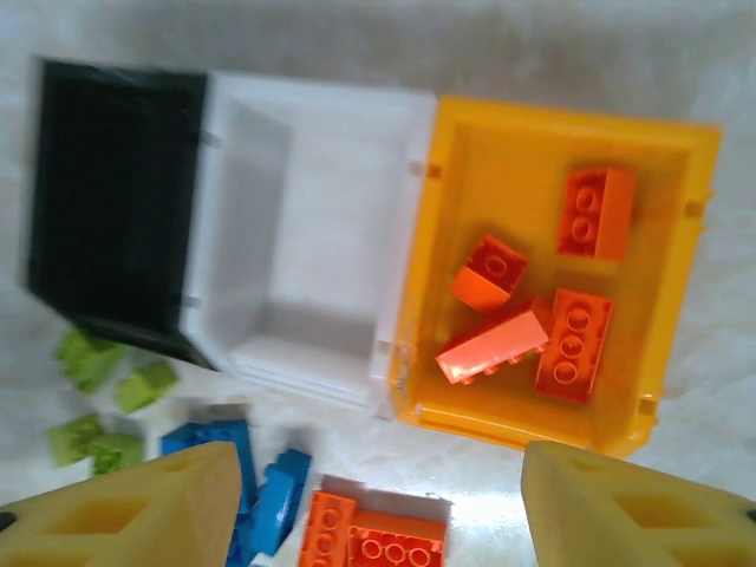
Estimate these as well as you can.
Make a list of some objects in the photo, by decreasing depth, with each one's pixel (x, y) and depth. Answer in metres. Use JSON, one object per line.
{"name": "green toy brick", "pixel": [112, 453], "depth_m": 0.361}
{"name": "green toy brick", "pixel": [70, 442], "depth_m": 0.356}
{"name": "green toy brick", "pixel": [88, 360], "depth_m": 0.342}
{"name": "blue toy brick", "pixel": [236, 431], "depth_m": 0.333}
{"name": "green toy brick", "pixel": [144, 385], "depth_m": 0.332}
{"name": "white plastic bin", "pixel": [305, 204], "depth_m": 0.320}
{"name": "red toy brick", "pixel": [326, 534], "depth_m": 0.316}
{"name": "blue toy brick", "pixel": [273, 516], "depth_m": 0.313}
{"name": "red toy brick", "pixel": [377, 540], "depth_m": 0.308}
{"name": "orange plastic bin", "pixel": [501, 170], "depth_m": 0.283}
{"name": "red toy brick", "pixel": [568, 366], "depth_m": 0.274}
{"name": "red toy brick", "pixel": [493, 272], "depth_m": 0.271}
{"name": "red toy brick", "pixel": [595, 220], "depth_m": 0.257}
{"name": "red toy brick", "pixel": [515, 331], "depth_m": 0.249}

